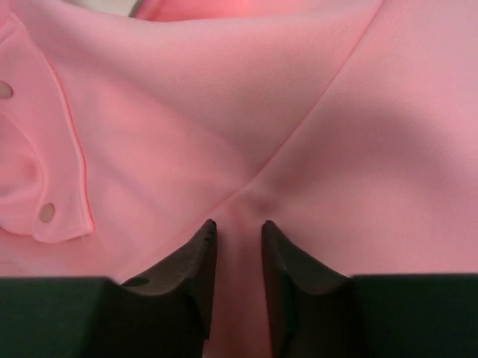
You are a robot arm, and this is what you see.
Question: The snap flap pocket at pixel (37, 107) right of the gripper?
A: Yes
B: No
Answer: B

Question: would 15 cm of forward travel leave the gripper short of the snap flap pocket at pixel (37, 107)
A: Yes
B: No
Answer: B

Question: What's the distance between the gripper's fingertips and the snap button at pixel (47, 212)?
A: 21.2 cm
B: 14.7 cm
Answer: B

